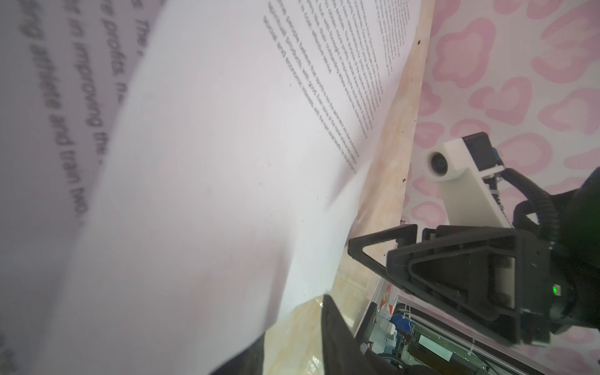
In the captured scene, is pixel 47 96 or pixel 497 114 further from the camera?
pixel 497 114

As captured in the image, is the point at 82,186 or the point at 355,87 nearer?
the point at 82,186

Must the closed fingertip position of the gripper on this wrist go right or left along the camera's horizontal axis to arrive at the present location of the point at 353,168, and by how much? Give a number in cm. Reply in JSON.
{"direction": "right", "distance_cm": 5.5}

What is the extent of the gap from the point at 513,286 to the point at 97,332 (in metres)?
0.203

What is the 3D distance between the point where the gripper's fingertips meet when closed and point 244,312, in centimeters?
3.3

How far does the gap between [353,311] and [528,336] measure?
8.14 inches

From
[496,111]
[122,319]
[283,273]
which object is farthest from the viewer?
[496,111]

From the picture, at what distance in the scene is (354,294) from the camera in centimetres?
29.3

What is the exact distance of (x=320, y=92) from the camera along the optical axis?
0.379ft

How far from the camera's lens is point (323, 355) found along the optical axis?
0.083m

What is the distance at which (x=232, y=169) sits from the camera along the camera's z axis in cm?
8.3

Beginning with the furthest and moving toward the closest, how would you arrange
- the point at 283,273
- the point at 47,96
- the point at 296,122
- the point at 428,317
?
the point at 428,317 > the point at 283,273 > the point at 296,122 > the point at 47,96

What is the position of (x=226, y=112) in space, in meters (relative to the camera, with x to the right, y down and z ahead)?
(-0.023, -0.025, 0.075)

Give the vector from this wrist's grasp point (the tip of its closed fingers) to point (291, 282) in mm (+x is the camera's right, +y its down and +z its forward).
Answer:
(0, 10, 49)

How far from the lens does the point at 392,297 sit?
1.551 feet

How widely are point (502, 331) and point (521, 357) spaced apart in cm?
65.7

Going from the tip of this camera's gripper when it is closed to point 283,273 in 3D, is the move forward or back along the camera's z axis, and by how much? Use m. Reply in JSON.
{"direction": "forward", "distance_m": 0.039}

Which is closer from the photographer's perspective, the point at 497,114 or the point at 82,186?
the point at 82,186

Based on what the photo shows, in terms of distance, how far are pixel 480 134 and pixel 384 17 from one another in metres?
0.124

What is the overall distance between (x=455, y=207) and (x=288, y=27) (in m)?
0.202

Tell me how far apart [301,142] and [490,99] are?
419 mm

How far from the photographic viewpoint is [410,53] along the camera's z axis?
0.829 ft

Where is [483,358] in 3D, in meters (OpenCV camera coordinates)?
(0.499, 0.415, 0.543)

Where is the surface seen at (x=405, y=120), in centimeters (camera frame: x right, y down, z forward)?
(16.3, -9.0, 30.2)

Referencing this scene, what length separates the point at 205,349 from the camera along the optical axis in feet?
0.314

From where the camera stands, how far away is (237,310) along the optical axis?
0.107 metres

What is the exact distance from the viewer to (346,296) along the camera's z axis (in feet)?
0.852
